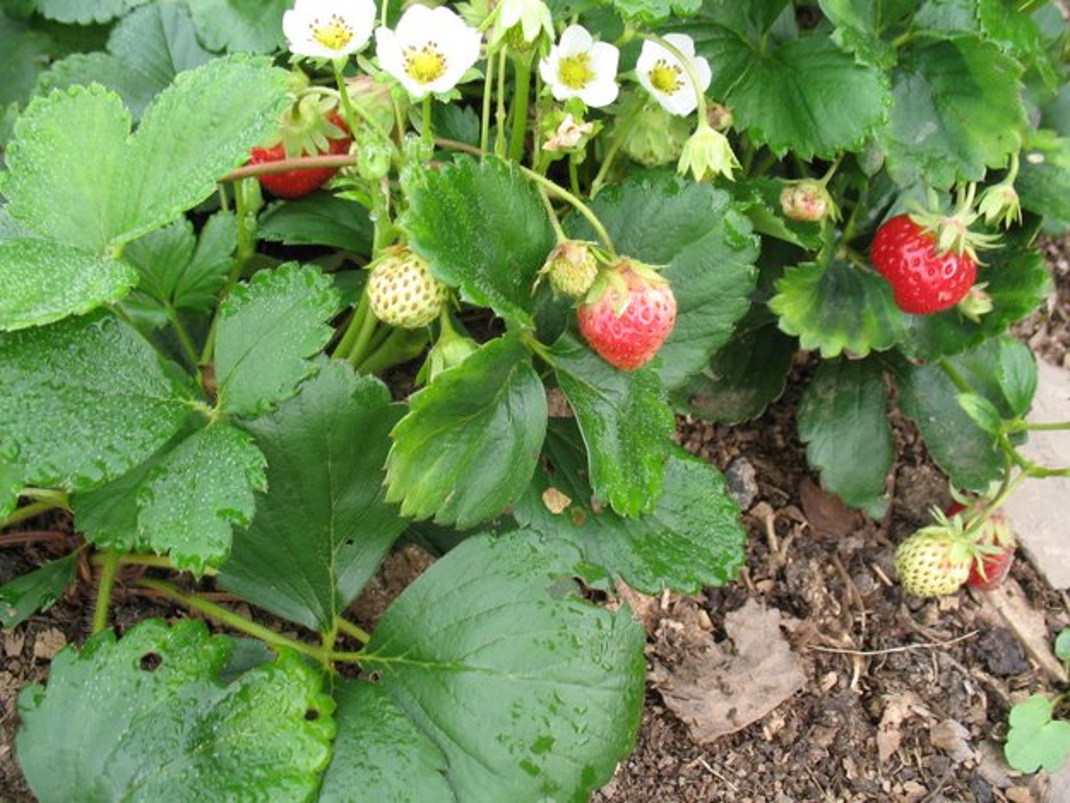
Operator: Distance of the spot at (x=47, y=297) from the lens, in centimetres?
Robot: approx. 45.8 centimetres
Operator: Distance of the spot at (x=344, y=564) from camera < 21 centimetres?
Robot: no
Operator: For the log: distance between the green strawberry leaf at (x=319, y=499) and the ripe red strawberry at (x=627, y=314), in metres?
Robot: approx. 0.102 metres
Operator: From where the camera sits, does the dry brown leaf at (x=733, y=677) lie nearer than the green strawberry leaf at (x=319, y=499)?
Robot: no
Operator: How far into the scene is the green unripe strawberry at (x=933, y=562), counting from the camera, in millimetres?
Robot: approx. 581 millimetres
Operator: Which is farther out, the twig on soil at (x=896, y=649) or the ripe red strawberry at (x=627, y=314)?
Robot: the twig on soil
